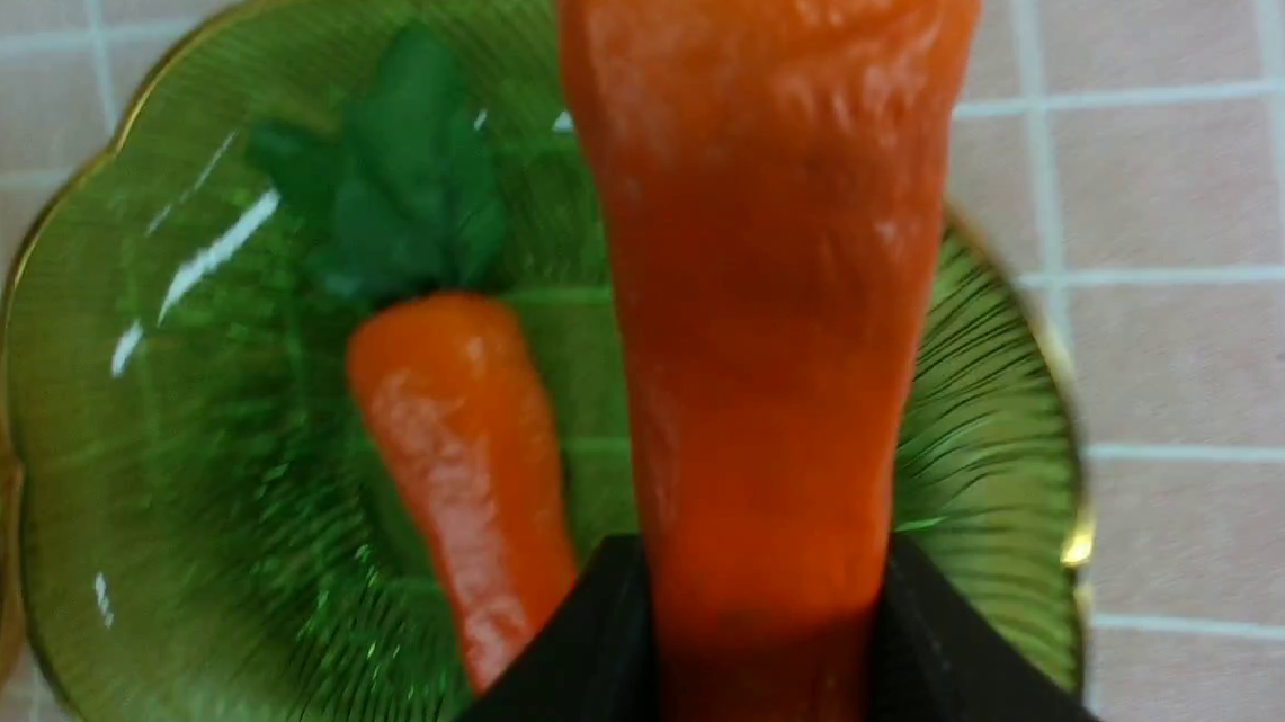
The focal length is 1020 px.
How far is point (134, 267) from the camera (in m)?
0.265
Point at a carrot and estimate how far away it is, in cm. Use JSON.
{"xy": [476, 438], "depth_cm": 22.3}
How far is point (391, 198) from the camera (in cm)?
23.7
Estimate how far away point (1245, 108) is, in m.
0.211
